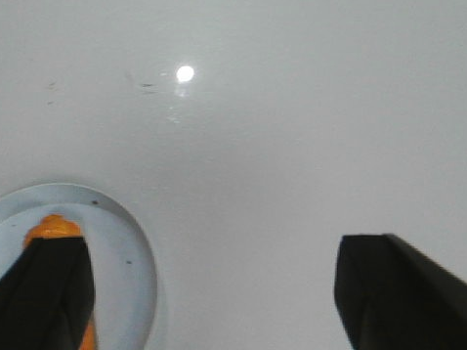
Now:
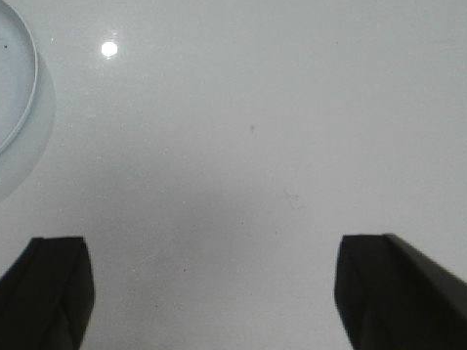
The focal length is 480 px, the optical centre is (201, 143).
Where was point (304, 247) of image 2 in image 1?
out of view
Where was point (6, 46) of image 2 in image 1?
[131, 259]
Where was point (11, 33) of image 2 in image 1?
[138, 245]
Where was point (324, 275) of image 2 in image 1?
out of view
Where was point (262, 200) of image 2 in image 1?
out of view
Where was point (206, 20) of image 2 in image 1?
hidden
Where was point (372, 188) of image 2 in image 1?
out of view
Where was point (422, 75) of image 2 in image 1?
out of view
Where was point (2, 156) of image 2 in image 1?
out of view
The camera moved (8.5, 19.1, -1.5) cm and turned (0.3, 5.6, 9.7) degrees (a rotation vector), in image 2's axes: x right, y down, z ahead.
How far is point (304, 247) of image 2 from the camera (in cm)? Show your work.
Match in image 1: out of view, so can't triangulate
Estimated depth ~ 34.9 cm
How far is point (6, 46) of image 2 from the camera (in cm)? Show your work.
Match in image 1: (131, 259)
Lens distortion: small
With the camera's turn undone = (131, 259) rotated by (-0.3, -5.6, -9.7) degrees = (104, 278)
Parallax in y = 278 - 46 = 232 px
Pixels from centre = 278 - 143 = 135 px
Depth = (focal length * move down - pixels from centre * move ahead) / parallax = (480 * 19.1 - 135 * (-1.5)) / 232 = (9168 - (-202.5)) / 232 = 9370.5 / 232 = 40.4 cm
